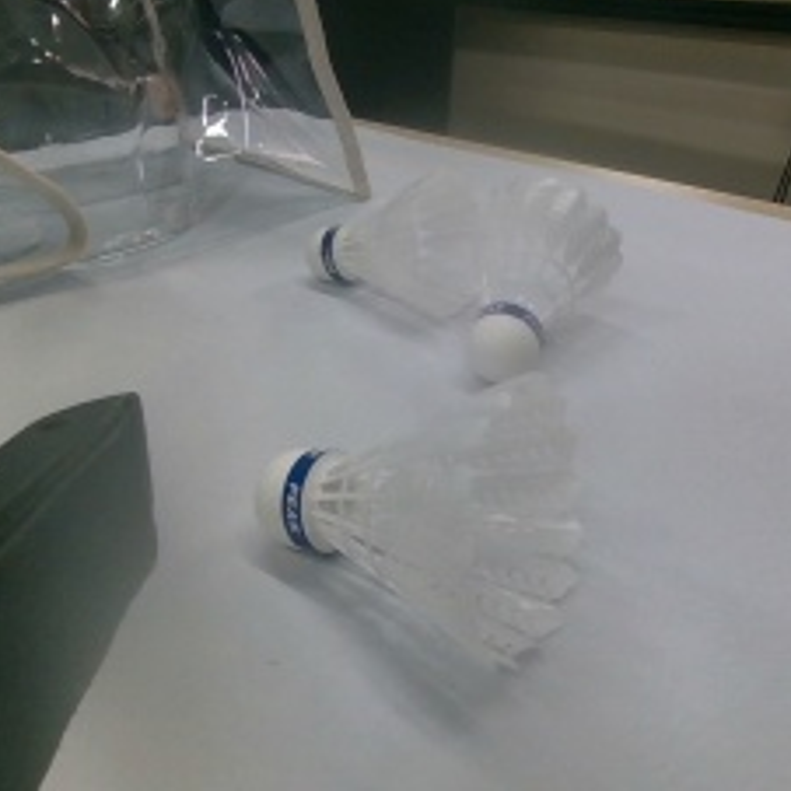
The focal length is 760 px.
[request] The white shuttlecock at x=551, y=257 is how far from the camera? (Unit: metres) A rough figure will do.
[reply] It's roughly 0.28 metres from the lens.
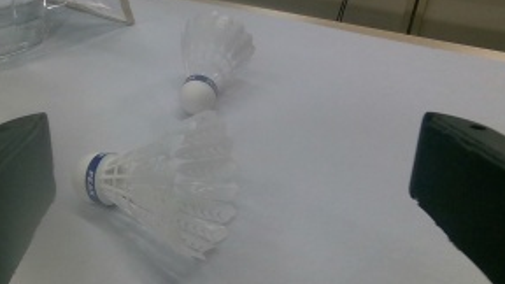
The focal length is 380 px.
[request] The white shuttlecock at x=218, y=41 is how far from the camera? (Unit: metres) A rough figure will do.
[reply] It's roughly 0.29 metres from the lens.
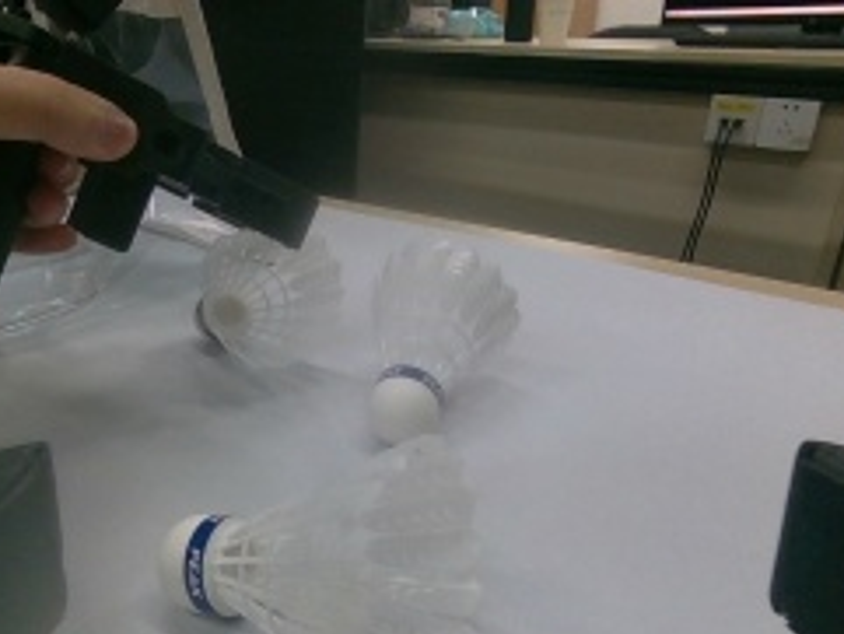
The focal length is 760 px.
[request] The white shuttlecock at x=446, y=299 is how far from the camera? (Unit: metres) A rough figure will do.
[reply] It's roughly 0.29 metres from the lens.
